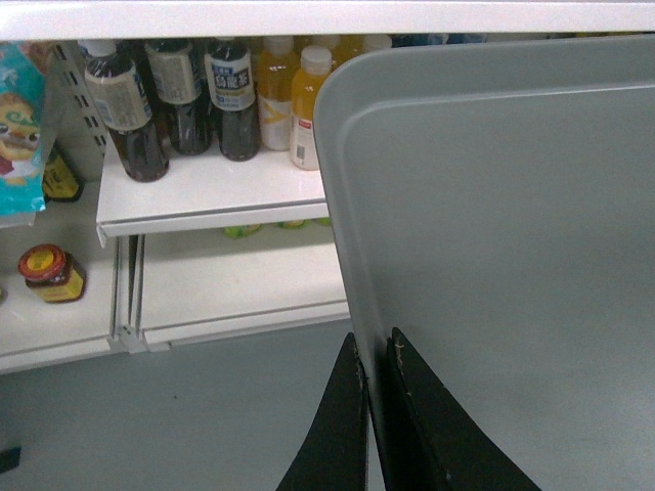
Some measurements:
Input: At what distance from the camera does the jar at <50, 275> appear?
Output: around 70.7cm
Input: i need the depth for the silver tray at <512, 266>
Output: around 11.6cm
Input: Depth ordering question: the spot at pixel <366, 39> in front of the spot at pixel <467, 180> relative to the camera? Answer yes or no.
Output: no
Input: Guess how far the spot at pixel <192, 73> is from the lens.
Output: around 55.8cm
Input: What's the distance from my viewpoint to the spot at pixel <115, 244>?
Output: around 86.3cm
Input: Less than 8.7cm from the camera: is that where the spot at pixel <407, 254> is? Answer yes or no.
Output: no
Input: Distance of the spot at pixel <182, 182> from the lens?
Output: around 63.5cm
